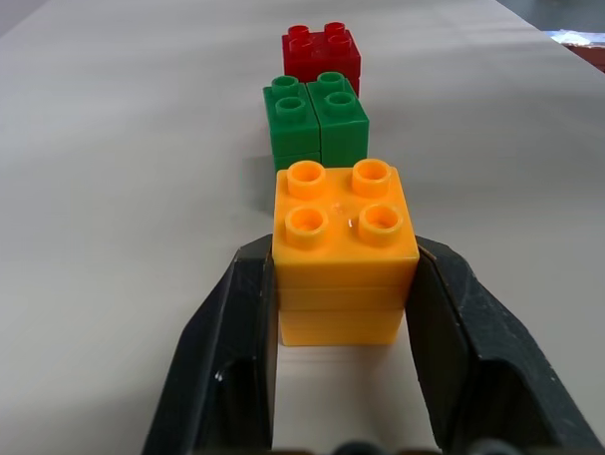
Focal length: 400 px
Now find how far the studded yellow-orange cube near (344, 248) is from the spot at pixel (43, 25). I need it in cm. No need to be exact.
37 cm

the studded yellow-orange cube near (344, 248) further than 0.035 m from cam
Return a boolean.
true

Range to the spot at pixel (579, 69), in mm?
214 mm

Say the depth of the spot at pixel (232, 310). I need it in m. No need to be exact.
0.07 m

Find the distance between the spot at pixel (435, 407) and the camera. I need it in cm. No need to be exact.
8 cm

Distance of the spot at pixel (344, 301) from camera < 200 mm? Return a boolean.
true

